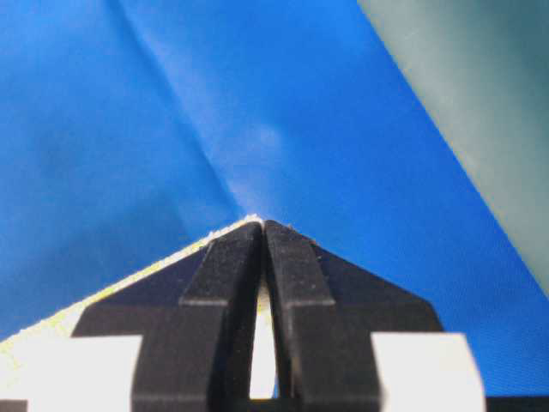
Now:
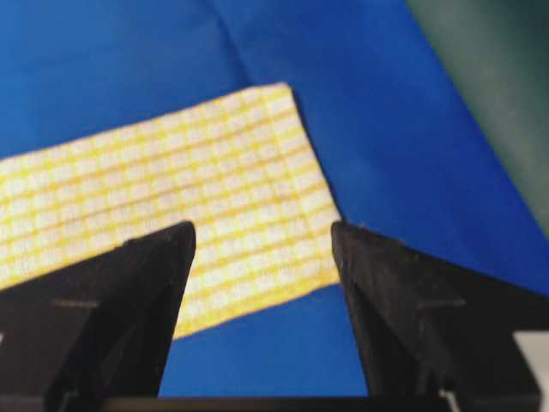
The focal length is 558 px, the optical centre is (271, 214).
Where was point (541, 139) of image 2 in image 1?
[437, 74]
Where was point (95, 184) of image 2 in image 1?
out of view
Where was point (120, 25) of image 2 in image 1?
out of view
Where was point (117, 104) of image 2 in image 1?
out of view
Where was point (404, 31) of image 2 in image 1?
out of view
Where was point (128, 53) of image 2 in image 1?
out of view
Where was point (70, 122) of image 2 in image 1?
out of view
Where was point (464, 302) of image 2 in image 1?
on the gripper
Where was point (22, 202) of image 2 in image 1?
out of view
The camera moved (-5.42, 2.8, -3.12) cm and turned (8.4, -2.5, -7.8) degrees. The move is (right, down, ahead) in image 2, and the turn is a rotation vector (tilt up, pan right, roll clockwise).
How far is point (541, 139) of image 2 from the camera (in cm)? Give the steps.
Match in image 1: (437, 74)
Lens distortion: small
Corrected for the turn = (437, 74) rotated by (-8.4, 2.5, 7.8) degrees = (472, 182)
Parallax in x = 472 - 541 = -69 px
Pixels from centre = 472 - 271 = 201 px
Depth = (focal length × move right - pixels from centre × move ahead) / parallax = (558 × (-5.42) - 201 × (-3.12)) / (-69) = (-3024.36 - (-627.12)) / (-69) = -2397.24 / (-69) = 34.7 cm
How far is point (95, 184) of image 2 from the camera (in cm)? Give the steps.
Match in image 1: out of view, so can't triangulate
Depth by eye ≈ 33.4 cm
